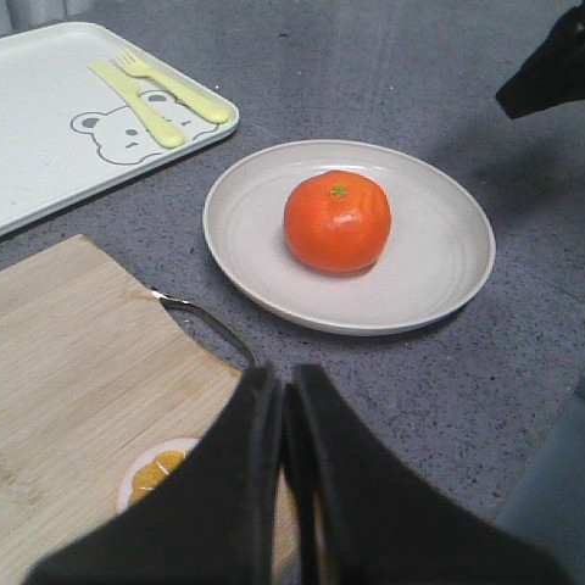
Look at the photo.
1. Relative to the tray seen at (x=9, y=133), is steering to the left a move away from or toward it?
toward
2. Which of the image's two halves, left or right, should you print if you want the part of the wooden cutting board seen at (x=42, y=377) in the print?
left
